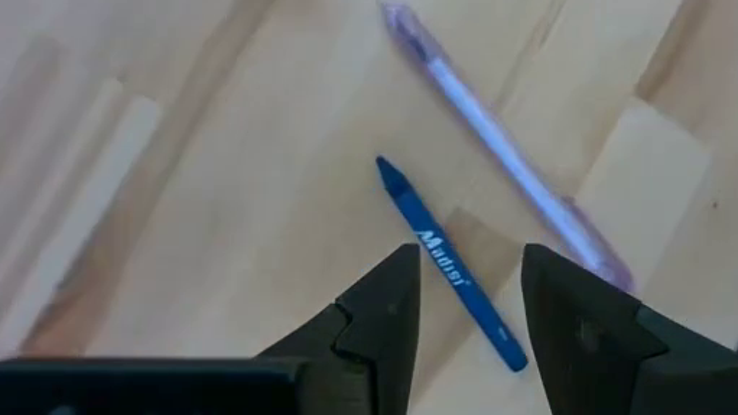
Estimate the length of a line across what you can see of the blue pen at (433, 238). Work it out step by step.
Real size ≈ 9.1 cm
Edge pixels: (378, 157), (521, 369)
Apparent size = √((521 − 378)² + (369 − 157)²) = 256 px
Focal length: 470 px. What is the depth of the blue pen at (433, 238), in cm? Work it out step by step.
Distance = focal length × real size ÷ apparent size = 470 × 9.1 ÷ 256 = 16.7 cm
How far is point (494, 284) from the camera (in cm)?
16.9
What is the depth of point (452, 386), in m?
0.166
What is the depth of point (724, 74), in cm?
18.6
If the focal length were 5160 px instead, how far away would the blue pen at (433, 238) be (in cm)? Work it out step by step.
Distance = focal length × real size ÷ apparent size = 5160 × 9.1 ÷ 256 = 183.4 cm
